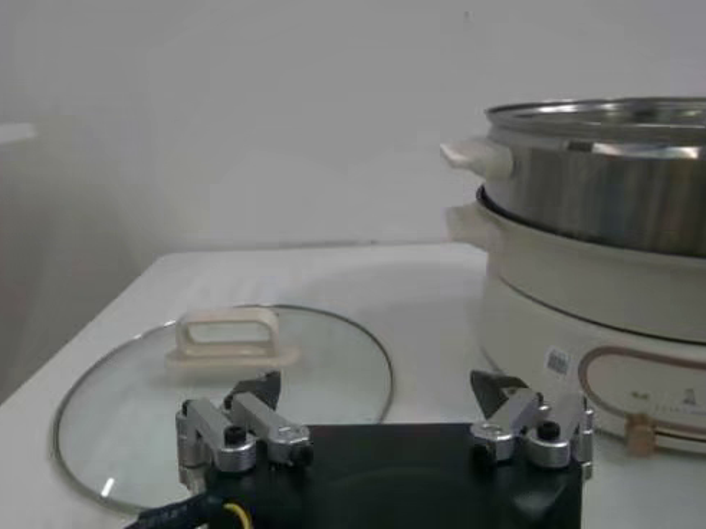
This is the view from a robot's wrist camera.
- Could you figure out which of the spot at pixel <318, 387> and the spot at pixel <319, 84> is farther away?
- the spot at pixel <319, 84>
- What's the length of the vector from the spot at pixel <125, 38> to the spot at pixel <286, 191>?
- 30 cm
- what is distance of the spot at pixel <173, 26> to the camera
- 64 cm
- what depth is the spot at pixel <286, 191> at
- 72 cm
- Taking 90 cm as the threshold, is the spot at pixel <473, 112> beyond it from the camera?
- no
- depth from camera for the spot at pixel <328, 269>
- 66 cm
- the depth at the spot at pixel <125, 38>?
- 64 cm
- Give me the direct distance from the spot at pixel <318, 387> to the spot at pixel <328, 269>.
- 27 cm
